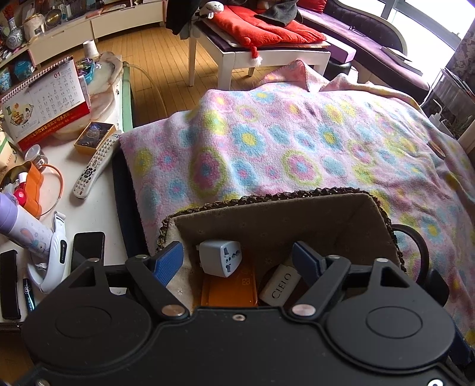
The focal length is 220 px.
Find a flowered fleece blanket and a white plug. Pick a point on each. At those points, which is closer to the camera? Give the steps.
Flowered fleece blanket: at (297, 131), depth ≈ 42.8 cm
White plug: at (220, 256), depth ≈ 21.3 cm
Compare the depths: 21.3 < 42.8
Closer to the camera: white plug
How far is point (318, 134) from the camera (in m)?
0.443
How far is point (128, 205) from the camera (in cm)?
39.6
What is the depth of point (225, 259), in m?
0.217
